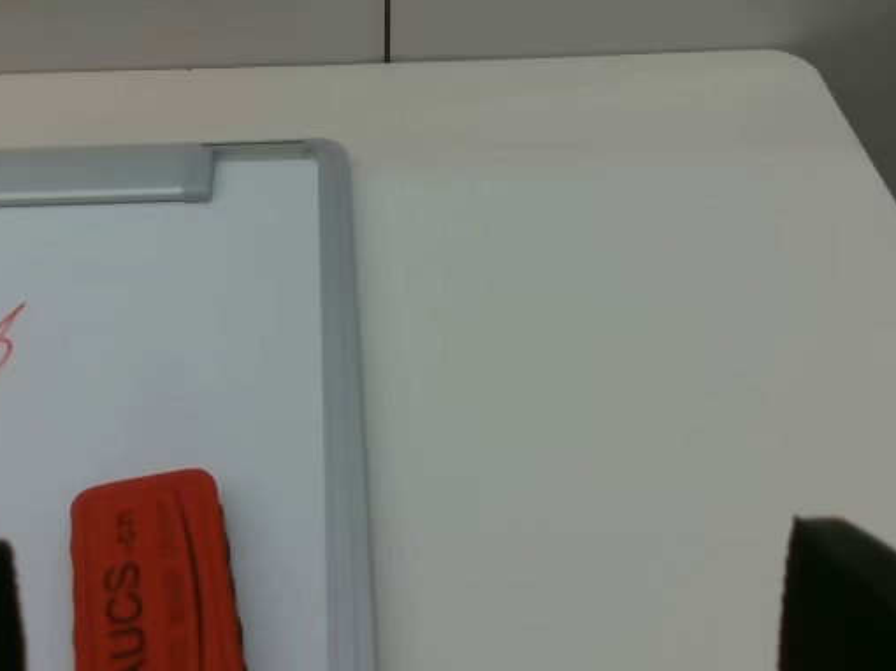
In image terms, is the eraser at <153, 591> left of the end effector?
Yes.

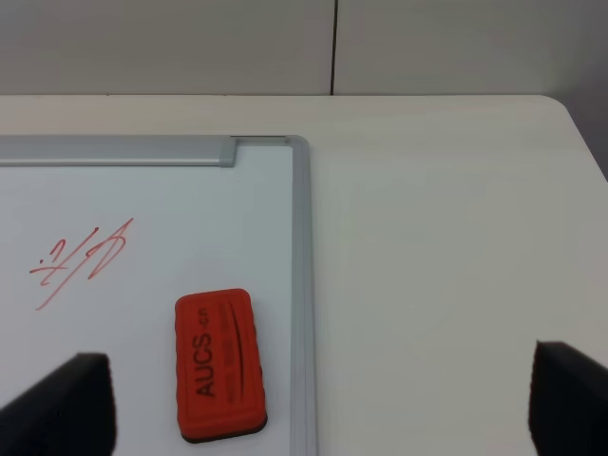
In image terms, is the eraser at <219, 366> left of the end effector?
Yes.

